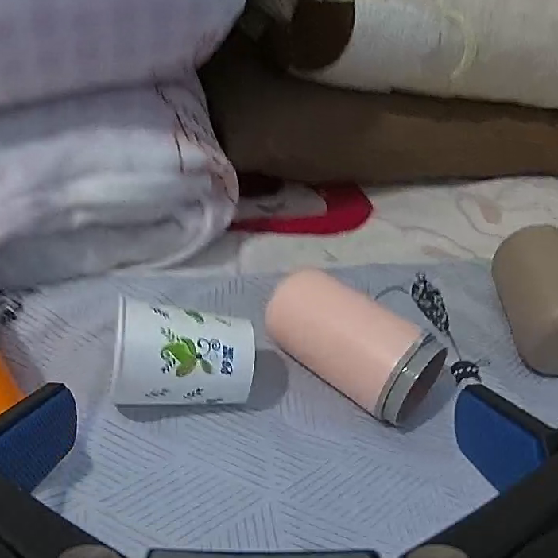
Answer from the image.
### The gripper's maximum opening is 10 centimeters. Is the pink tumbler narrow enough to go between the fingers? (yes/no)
yes

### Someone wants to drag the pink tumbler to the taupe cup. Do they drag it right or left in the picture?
right

